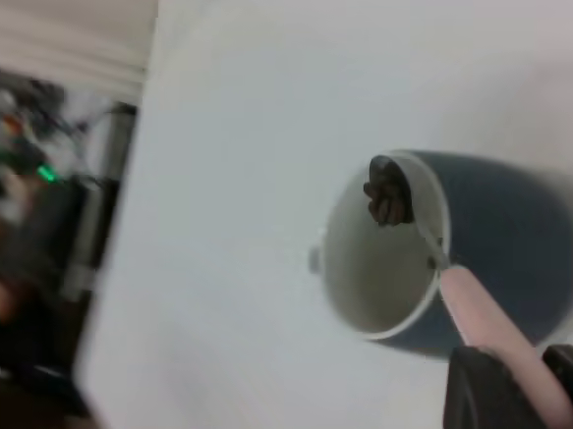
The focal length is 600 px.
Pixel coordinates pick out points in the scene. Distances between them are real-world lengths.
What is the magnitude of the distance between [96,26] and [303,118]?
432 millimetres

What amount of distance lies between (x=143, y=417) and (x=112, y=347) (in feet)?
0.470

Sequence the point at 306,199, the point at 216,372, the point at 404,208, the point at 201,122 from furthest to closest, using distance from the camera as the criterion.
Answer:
1. the point at 201,122
2. the point at 216,372
3. the point at 306,199
4. the point at 404,208

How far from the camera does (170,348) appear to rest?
0.602 m

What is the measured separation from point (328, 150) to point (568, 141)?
18.1 centimetres

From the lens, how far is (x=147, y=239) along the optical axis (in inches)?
27.79

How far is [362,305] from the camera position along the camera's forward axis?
0.263 meters

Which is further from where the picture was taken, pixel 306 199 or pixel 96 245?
pixel 96 245

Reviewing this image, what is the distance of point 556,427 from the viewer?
4.31 inches

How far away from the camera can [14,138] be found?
2.146m

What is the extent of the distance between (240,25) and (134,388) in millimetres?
409

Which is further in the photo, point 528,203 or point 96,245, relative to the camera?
point 96,245

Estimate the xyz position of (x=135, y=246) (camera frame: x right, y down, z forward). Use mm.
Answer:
(-188, 40, 741)

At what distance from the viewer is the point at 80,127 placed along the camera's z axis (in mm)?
1379

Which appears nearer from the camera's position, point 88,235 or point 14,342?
point 88,235

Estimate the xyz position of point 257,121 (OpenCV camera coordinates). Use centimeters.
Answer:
(-2.6, -8.2, 52.6)

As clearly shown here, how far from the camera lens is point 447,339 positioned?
0.233 m

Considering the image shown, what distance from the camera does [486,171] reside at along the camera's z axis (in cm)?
24.6

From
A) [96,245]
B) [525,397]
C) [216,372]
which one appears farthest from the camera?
[96,245]

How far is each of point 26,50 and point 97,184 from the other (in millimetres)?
488

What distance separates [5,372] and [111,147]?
900mm

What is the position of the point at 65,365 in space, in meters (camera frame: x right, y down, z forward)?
(-0.638, 0.438, 1.723)

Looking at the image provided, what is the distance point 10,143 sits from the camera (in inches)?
86.06
